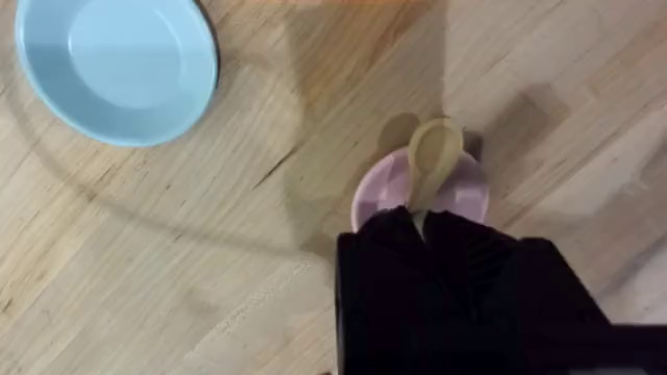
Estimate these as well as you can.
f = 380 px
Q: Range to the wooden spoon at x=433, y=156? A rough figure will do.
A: around 21 centimetres
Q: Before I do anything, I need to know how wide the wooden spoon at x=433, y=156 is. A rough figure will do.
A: around 3 centimetres
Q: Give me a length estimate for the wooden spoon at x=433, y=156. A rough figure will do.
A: around 4 centimetres
